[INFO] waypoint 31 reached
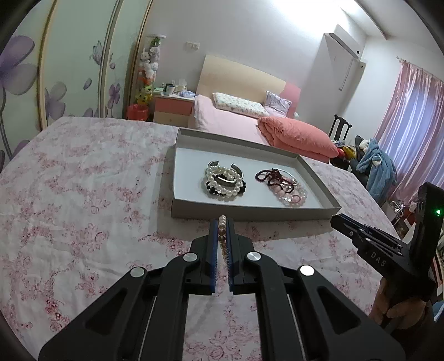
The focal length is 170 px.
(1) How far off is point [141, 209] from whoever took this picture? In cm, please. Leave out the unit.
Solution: 20.1
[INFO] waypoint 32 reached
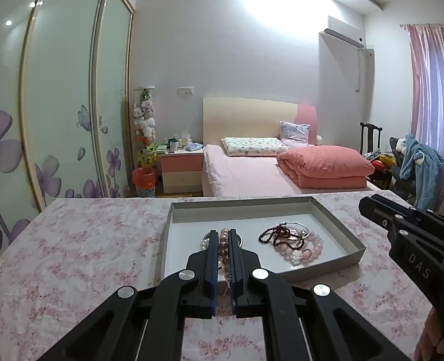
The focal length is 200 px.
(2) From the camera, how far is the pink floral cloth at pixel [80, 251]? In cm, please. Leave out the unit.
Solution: 27.4
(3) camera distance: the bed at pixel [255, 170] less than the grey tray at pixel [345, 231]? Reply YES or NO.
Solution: NO.
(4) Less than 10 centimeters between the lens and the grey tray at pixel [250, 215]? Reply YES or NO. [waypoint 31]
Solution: NO.
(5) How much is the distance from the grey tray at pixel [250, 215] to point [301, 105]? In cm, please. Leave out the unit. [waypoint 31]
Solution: 273.2
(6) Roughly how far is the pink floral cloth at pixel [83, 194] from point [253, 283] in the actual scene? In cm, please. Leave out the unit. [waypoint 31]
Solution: 23.9
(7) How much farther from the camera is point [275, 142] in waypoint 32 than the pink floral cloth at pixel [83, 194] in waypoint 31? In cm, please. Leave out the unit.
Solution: 188.1
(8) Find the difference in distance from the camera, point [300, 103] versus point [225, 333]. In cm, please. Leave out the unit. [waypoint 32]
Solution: 210.6
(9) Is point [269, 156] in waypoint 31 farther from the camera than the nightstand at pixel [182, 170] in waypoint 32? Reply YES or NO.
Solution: NO.
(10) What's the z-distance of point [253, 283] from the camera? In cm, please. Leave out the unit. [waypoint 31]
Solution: 6.6
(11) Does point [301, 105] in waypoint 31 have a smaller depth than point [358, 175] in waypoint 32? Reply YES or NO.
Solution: NO.
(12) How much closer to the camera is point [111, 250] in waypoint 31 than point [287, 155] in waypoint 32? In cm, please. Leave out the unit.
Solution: 137.4
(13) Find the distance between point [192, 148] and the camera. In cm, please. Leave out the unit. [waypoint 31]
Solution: 35.1
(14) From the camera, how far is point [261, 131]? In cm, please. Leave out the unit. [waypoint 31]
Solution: 154.8
